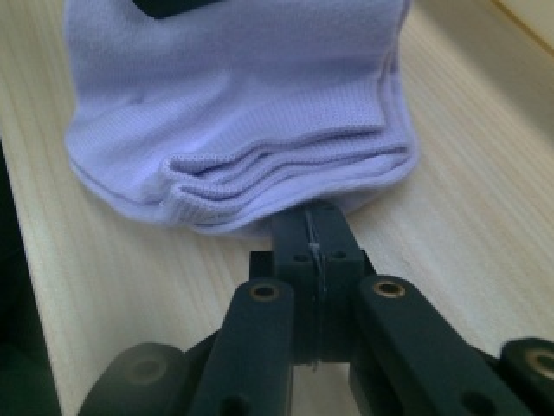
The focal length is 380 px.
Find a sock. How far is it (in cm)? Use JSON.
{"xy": [241, 120], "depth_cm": 9.7}
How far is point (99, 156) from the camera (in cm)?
9.8
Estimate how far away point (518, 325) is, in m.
0.102
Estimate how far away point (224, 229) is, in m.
0.090
